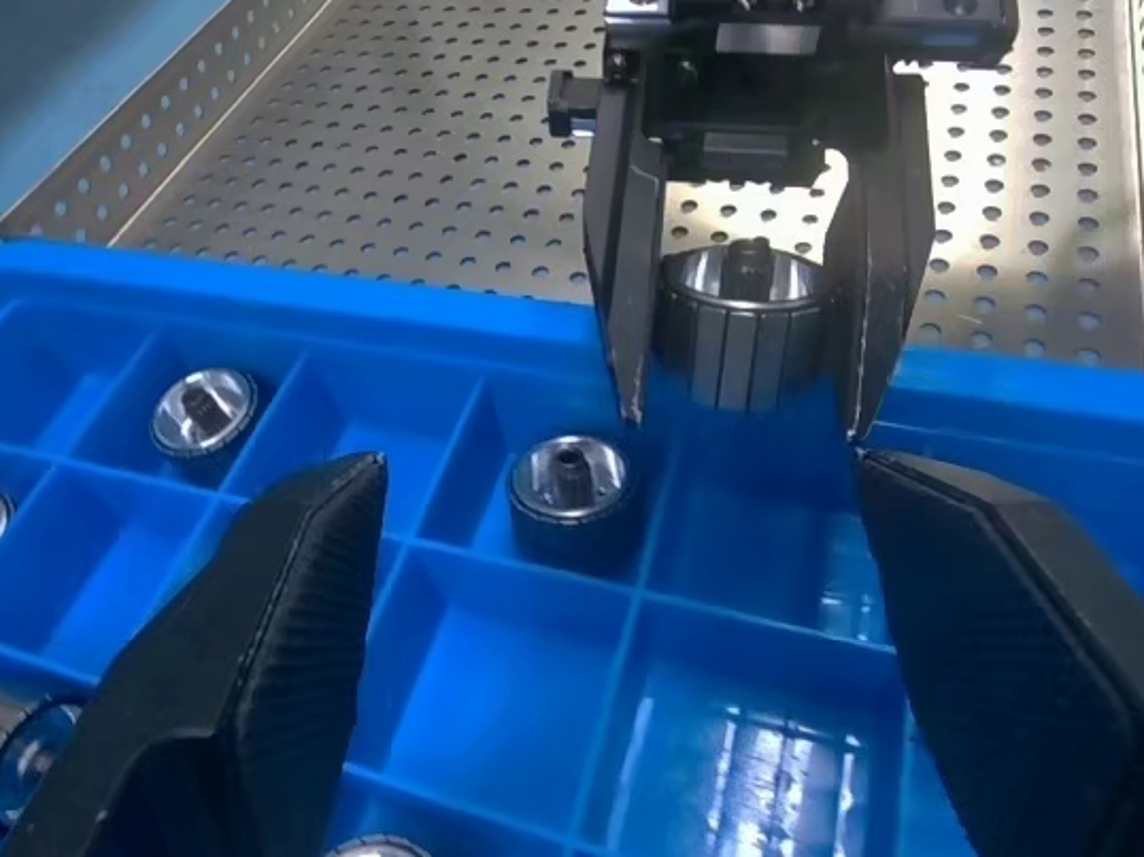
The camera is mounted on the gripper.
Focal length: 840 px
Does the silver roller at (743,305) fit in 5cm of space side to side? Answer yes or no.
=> Yes.
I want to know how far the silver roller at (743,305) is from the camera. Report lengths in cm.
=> 16
